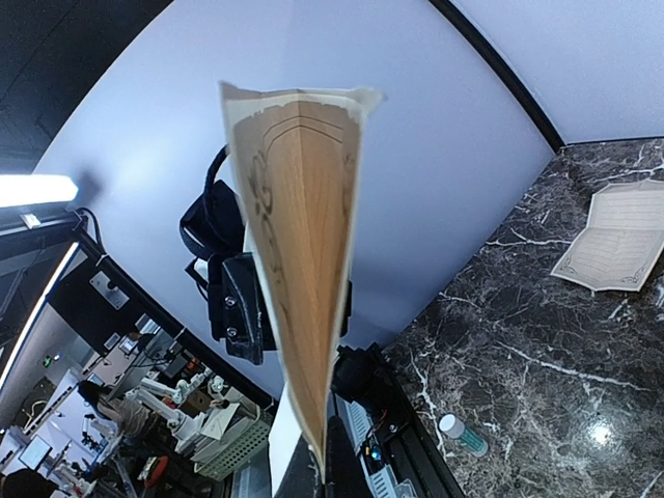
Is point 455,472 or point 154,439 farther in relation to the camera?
point 154,439

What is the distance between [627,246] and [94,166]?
103.9 cm

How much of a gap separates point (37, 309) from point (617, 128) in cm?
518.4

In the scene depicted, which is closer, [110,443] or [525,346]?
[525,346]

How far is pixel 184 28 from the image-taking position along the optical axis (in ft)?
2.171

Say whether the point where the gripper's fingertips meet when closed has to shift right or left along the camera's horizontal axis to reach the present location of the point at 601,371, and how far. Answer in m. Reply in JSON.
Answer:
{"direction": "right", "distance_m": 0.340}

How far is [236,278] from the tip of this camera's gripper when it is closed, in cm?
13.5

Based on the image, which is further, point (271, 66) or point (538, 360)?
point (271, 66)

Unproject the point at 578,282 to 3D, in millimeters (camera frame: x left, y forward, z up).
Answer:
(-390, 446, -50)

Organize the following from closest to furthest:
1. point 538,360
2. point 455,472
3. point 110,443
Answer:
point 455,472 < point 538,360 < point 110,443

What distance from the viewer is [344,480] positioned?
0.203 feet

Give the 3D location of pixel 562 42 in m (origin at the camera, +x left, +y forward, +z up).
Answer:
(-0.495, 0.530, 0.428)

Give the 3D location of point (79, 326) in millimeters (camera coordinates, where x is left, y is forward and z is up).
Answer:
(610, 736, -191)

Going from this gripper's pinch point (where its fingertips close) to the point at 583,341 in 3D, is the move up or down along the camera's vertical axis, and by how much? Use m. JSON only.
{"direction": "down", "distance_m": 0.071}

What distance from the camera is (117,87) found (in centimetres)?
66.5

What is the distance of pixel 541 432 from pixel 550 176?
0.609 meters

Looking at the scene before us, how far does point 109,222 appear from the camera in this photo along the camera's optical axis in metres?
0.714

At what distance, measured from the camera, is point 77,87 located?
2491mm

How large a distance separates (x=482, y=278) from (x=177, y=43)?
0.842 meters

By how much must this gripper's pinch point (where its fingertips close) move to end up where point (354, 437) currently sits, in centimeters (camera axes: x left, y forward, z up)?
(-6.0, 51.9, -30.5)

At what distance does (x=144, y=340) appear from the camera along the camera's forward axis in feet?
2.889

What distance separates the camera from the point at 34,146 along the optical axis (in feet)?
8.382

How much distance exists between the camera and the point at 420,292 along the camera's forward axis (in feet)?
2.668

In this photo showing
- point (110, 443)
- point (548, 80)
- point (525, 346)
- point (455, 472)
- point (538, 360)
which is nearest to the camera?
point (455, 472)

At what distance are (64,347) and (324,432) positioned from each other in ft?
20.941

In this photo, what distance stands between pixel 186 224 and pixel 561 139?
937 mm

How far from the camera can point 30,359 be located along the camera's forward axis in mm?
4344
